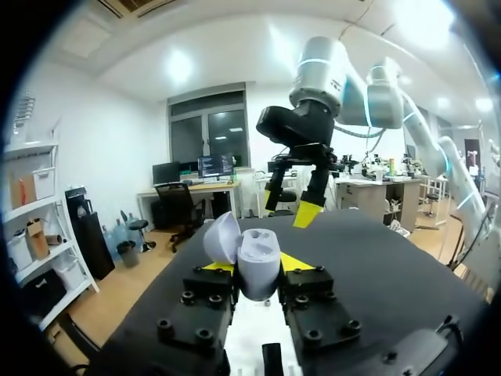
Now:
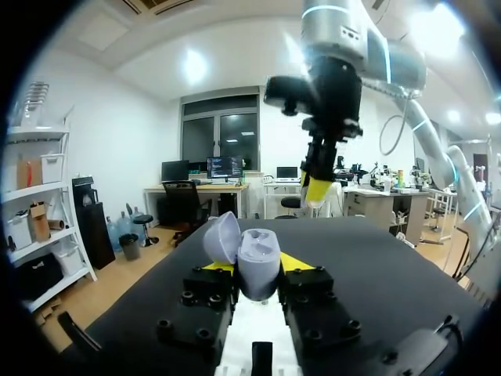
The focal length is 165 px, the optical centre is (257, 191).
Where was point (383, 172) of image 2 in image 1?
[374, 161]
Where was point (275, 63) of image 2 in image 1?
[260, 59]
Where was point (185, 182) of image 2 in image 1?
[177, 183]
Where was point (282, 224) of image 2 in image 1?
[280, 221]
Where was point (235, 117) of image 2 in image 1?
[222, 114]
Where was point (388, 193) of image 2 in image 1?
[380, 182]
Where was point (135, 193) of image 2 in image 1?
[128, 198]
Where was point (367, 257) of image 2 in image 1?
[363, 251]
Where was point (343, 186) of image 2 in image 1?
[334, 177]
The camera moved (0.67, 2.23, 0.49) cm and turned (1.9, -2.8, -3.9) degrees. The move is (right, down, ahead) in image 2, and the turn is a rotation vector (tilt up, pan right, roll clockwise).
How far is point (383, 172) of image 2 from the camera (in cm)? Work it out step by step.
Same point in image 1: (374, 161)
Lens distortion: too large to triangulate
Depth ~ 200.9 cm
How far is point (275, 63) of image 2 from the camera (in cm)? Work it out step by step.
Same point in image 1: (260, 59)
Lens distortion: too large to triangulate
Depth ~ 185.7 cm
